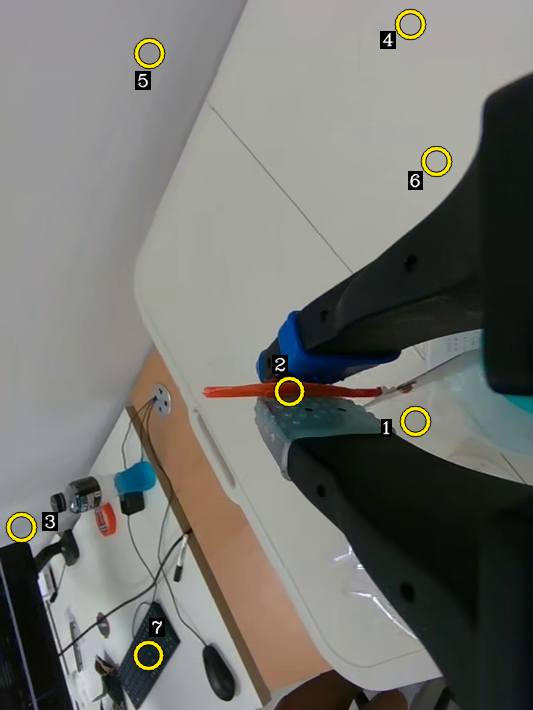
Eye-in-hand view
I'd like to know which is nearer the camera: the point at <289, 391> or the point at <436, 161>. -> The point at <289, 391>
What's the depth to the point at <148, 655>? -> Approx. 108.3 cm
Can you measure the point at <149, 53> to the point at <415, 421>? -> Approx. 51.4 cm
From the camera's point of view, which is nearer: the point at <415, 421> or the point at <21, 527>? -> The point at <415, 421>
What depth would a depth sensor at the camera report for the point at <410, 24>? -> Approx. 31.3 cm
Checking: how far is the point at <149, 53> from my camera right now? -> Approx. 51.3 cm
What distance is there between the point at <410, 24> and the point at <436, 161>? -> Approx. 10.4 cm
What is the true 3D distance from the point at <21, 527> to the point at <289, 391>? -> Approx. 152.7 cm
